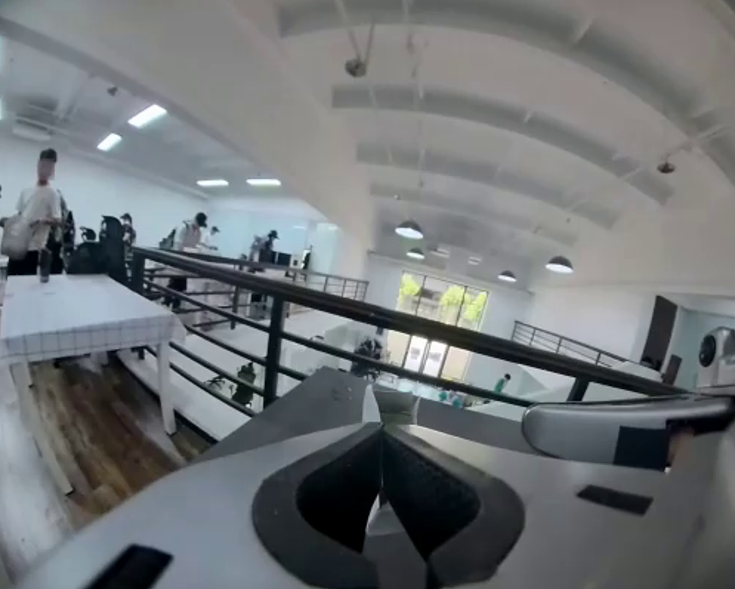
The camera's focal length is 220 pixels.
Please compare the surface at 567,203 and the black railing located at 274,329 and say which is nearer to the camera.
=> It's the black railing located at 274,329.
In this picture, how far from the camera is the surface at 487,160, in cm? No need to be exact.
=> Roughly 346 centimetres from the viewpoint.
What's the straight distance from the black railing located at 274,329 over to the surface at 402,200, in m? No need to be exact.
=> 5.56 metres or so.
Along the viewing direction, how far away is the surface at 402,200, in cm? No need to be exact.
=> Approximately 570 centimetres.
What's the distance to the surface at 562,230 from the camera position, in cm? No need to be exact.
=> That's 421 centimetres.
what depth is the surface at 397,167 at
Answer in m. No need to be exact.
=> The depth is 4.45 metres.
